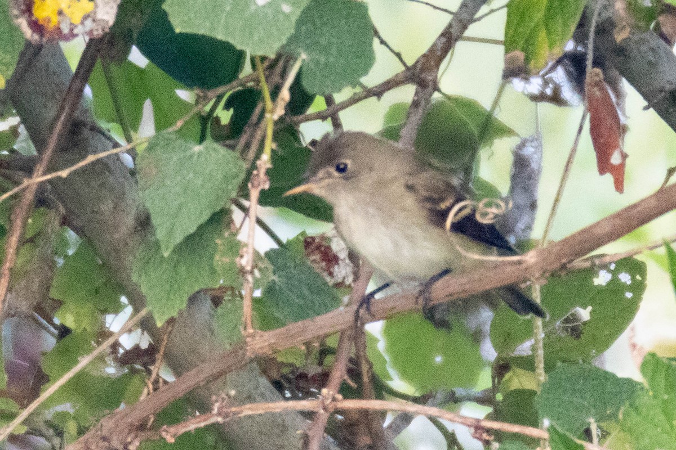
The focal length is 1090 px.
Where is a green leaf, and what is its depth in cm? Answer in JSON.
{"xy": [569, 328], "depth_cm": 46.9}
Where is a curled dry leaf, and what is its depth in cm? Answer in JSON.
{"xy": [605, 129], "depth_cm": 40.2}
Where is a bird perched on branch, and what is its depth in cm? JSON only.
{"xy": [402, 212], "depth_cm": 48.4}
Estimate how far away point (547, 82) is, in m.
0.496
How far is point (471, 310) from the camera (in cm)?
52.1
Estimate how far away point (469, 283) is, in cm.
36.2
